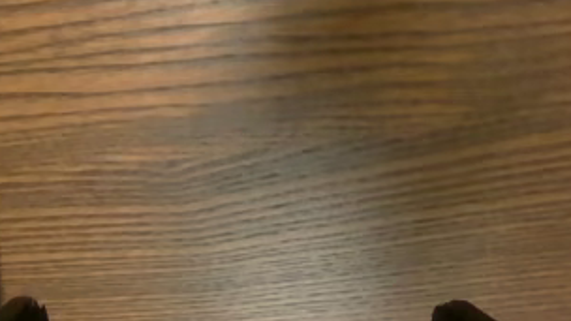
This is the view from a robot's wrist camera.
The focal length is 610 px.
What is the direct line distance between the surface at (34, 119) and the surface at (337, 15)?
A: 12.4 cm B: 25.9 cm
=> A
Is the surface at (337, 15) less than 33 cm out from the lens?
A: No B: Yes
=> B
How much distance lies between the surface at (363, 237) and the surface at (160, 175), point to point?
A: 8.3 cm B: 15.7 cm
=> A
Find the depth of the surface at (363, 237).
A: 5.6 cm B: 11.7 cm C: 24.4 cm
=> C
Less than 10 cm from the camera: is that where the surface at (308, 70) is?
A: No B: Yes
=> A
Are the camera and the surface at (262, 241) separated by more than 10 cm?
A: No B: Yes
=> B
Range to the surface at (393, 134)?
A: 10.4 cm B: 48.9 cm C: 22.6 cm D: 4.8 cm
=> C
